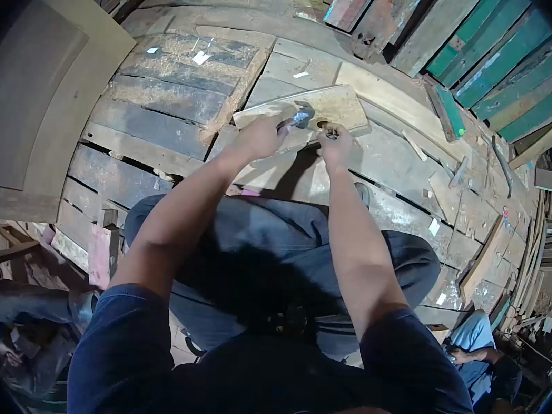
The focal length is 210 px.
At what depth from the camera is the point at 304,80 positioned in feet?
1.831

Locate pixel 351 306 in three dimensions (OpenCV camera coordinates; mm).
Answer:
(105, 140, 263)

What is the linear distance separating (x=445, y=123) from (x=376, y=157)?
345 millimetres

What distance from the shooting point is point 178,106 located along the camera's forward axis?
543 millimetres

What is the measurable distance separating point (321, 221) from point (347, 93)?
1.215 feet

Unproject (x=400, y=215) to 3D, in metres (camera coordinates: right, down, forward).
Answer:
(0.389, 0.024, 0.585)

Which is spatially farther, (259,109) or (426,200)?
(426,200)

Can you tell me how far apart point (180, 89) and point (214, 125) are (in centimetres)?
18.4

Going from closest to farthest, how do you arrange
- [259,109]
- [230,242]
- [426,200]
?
[230,242], [259,109], [426,200]

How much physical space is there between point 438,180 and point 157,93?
989 mm

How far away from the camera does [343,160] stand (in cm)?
42.6

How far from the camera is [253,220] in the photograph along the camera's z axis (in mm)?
414

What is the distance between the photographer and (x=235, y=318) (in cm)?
36.0

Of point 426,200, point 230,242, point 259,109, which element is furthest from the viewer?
point 426,200

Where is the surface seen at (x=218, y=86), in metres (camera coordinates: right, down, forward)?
(-0.173, -0.360, 0.542)

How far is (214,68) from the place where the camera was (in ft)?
1.782

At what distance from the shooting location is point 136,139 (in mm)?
531

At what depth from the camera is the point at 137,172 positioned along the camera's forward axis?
1.804 ft

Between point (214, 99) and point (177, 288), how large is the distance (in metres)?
0.506

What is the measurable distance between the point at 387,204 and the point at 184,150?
2.006ft

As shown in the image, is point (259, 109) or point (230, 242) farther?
point (259, 109)

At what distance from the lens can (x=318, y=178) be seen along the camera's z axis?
56.8 cm
